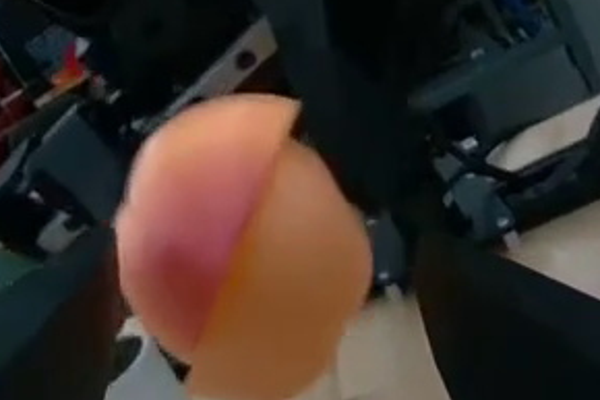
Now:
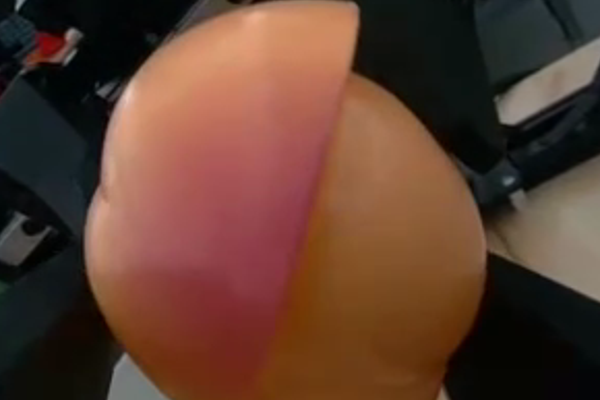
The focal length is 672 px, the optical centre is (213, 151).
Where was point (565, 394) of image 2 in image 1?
on the gripper
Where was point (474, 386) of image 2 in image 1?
on the gripper
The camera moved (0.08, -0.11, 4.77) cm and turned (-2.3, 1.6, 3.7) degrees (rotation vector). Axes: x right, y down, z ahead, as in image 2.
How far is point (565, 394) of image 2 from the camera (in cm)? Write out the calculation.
Same point in image 1: it moves with the camera, so can't triangulate
Estimated depth ≈ 6.9 cm
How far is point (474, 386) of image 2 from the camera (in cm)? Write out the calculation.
Same point in image 1: it moves with the camera, so can't triangulate
Estimated depth ≈ 8.8 cm
